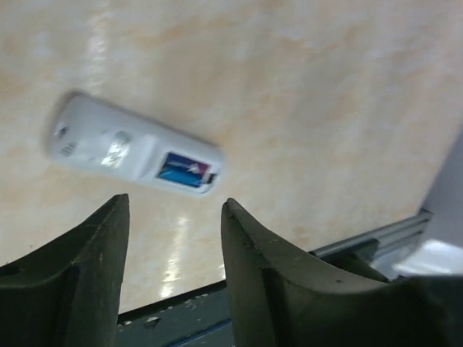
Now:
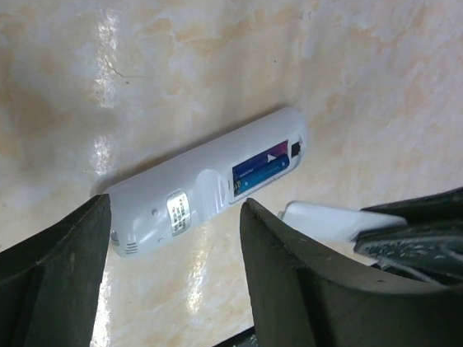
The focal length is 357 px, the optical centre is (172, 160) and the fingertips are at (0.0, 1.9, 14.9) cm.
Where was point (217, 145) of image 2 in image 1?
[158, 127]
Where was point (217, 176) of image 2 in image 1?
[157, 148]
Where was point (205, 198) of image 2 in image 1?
[142, 157]
